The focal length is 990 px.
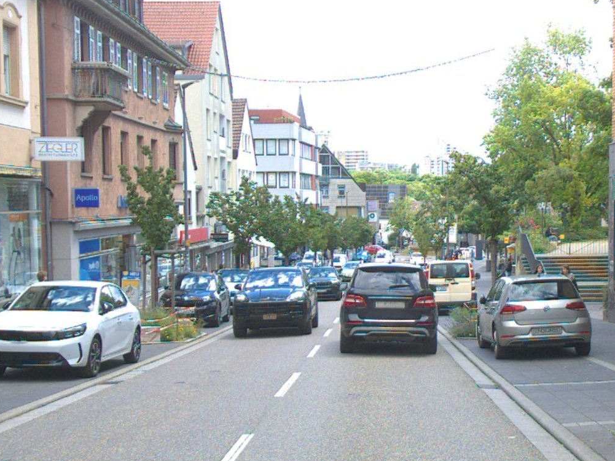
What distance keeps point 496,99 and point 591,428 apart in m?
64.7

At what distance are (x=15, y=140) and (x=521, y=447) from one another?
19.7m

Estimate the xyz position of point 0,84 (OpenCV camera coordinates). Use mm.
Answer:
(-7400, -3363, 25099)

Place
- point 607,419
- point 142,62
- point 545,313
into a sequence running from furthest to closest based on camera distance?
point 142,62 > point 545,313 > point 607,419

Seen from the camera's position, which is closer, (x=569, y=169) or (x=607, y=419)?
(x=607, y=419)

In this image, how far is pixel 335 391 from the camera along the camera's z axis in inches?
530

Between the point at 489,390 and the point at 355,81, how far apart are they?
51.6 ft

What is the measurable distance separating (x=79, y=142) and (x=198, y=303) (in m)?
6.32

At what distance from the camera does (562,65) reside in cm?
7187

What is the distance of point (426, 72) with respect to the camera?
27.7 m

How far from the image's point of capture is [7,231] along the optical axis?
89.0 ft

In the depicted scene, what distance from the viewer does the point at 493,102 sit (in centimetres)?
7343

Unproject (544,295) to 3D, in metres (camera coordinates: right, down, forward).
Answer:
(4.21, 1.10, 17.30)

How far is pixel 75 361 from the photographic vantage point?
1545 cm

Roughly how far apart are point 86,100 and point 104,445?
22611mm

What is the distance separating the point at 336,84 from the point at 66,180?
336 inches

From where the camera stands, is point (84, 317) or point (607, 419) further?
point (84, 317)

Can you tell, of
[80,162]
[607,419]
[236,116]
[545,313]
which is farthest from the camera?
[236,116]

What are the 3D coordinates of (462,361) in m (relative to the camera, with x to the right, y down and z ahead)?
(2.92, 2.34, 18.40)

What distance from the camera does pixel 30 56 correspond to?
1067 inches

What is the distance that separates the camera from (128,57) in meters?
37.4

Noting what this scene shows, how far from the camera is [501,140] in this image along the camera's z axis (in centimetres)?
6692

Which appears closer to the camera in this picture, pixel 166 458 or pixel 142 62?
pixel 166 458
